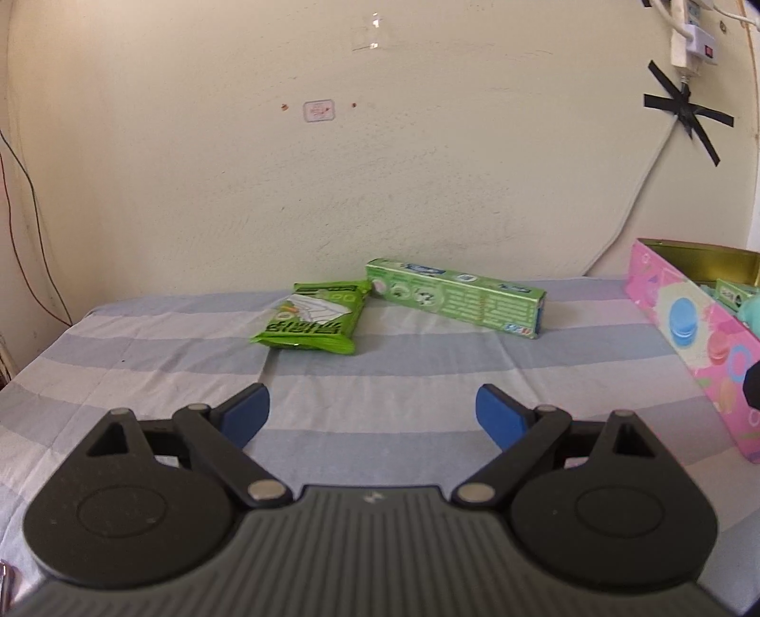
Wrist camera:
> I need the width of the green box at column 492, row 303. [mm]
Probably around 46 mm.
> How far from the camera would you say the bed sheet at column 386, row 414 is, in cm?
Approximately 23.7 cm.
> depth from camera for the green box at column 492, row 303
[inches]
That's 12.3 in.
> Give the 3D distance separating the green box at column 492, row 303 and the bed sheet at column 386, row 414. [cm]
Looks like 14.8 cm.
